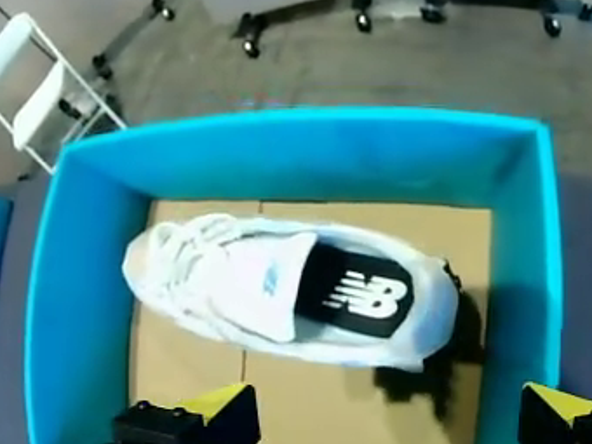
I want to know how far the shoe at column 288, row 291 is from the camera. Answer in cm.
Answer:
20.2 centimeters
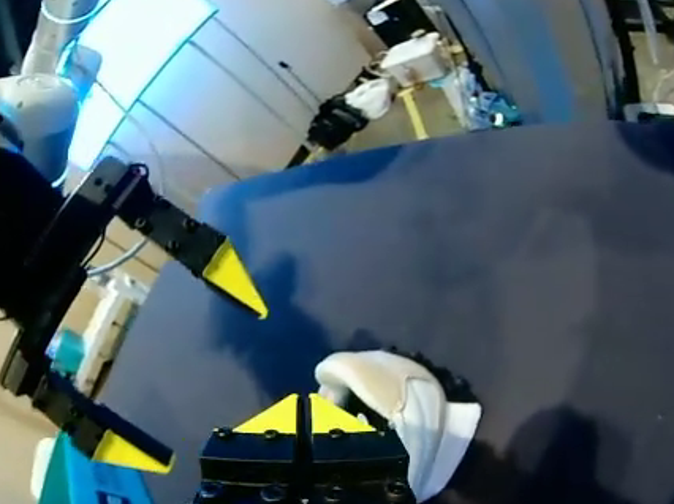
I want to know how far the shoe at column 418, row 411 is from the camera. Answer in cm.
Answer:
16.0 centimeters
